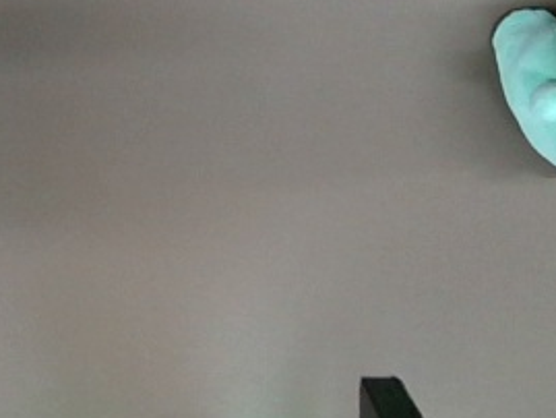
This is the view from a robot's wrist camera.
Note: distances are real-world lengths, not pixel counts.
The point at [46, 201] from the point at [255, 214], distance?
about 14.6 centimetres
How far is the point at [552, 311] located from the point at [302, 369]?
about 19.2 centimetres
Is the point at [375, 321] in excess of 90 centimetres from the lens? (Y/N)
N
